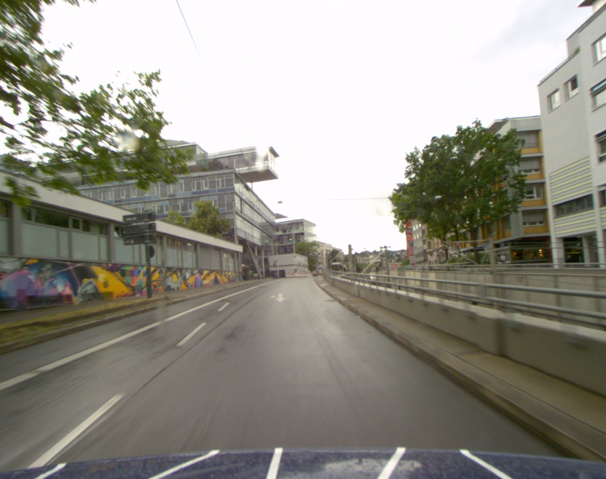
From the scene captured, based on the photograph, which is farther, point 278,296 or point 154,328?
point 278,296

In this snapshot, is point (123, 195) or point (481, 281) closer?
point (481, 281)

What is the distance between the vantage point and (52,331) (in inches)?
359

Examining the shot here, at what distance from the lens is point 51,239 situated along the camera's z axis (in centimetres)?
1665

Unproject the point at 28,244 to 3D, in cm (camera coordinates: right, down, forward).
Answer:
(-1229, 25, 1529)

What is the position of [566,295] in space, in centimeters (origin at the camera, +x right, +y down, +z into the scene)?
(1054, 233, 1525)

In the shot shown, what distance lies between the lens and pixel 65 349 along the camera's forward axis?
7.63m

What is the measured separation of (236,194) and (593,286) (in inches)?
2128

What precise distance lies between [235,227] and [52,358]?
182 ft

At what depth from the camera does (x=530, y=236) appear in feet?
153

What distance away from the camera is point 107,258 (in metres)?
20.5

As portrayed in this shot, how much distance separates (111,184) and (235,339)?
17.4 ft

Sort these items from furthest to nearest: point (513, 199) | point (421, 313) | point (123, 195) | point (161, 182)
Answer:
1. point (123, 195)
2. point (513, 199)
3. point (161, 182)
4. point (421, 313)

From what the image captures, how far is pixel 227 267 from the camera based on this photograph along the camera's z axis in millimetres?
41426

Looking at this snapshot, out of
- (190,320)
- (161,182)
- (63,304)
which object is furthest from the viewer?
(63,304)

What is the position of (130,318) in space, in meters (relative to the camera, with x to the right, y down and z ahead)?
(-6.14, 2.78, 12.18)

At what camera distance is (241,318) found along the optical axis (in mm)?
11771

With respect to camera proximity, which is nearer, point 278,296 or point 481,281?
point 278,296

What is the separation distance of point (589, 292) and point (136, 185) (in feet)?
53.9

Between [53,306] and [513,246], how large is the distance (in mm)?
53280

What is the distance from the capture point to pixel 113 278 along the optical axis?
2042 centimetres

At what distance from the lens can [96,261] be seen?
1950 centimetres

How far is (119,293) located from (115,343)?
46.8 feet
